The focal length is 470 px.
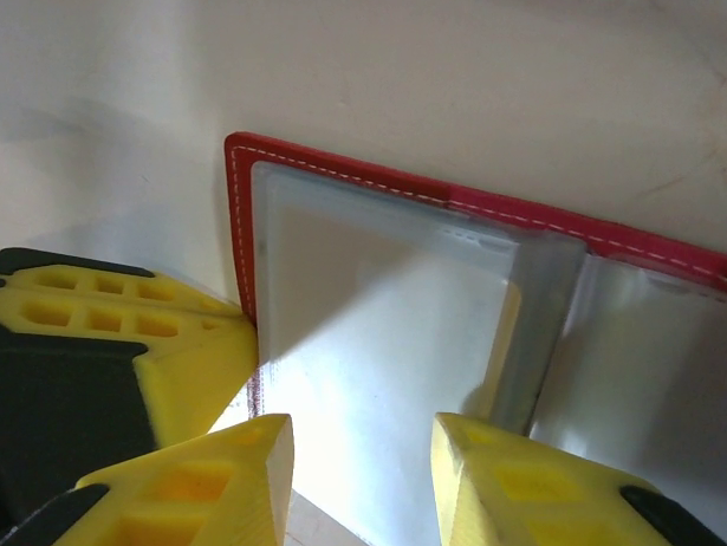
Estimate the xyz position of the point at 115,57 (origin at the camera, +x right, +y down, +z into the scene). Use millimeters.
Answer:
(-73, -64, 134)

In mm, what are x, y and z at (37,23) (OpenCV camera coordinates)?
(-110, -84, 153)

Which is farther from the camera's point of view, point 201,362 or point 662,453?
point 201,362

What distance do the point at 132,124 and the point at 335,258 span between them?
0.291 feet

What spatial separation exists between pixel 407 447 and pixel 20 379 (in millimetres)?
82

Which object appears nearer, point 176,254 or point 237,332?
point 237,332

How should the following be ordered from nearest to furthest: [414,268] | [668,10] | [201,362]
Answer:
[668,10]
[414,268]
[201,362]

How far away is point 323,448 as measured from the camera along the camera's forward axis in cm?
12.4

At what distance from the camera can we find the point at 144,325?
117mm

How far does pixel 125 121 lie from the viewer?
14.3cm

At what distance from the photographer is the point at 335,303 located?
10.3cm

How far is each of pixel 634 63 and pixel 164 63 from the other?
111mm

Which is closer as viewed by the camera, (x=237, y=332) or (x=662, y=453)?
(x=662, y=453)

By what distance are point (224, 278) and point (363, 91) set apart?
76mm

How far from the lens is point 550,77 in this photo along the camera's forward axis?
71mm

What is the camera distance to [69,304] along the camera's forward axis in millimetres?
112

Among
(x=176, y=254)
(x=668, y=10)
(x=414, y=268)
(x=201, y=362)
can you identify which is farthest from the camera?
(x=176, y=254)

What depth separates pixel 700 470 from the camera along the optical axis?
0.256 ft

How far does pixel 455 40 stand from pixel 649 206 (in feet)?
0.133

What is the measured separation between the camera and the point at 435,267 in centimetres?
8.4

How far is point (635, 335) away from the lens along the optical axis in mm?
78

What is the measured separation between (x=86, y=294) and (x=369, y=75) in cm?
9.0

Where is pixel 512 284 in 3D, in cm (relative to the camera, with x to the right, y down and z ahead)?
(2.4, 0.2, 7.7)
